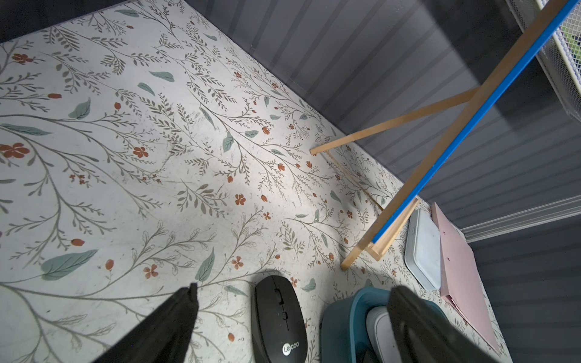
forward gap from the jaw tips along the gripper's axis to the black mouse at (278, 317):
7 cm.
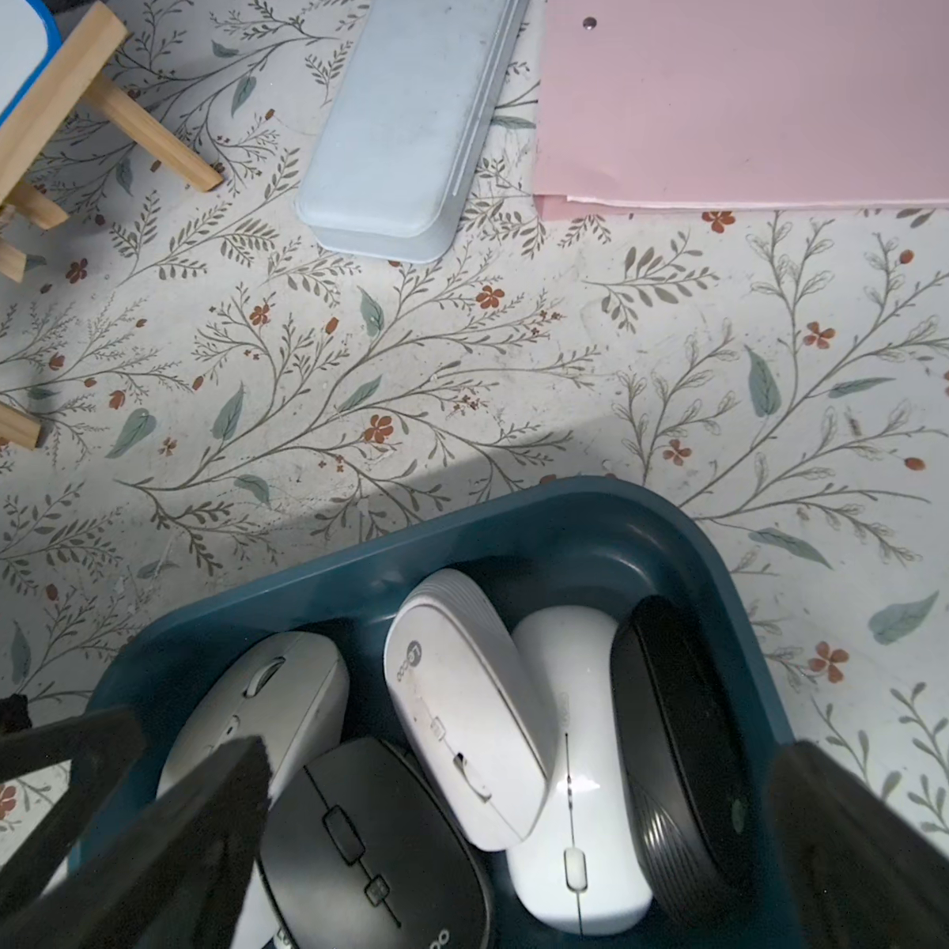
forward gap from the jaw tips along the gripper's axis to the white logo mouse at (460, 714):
6 cm.
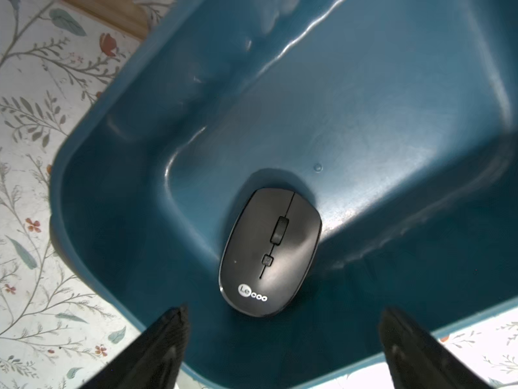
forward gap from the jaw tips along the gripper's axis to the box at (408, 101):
7 cm.
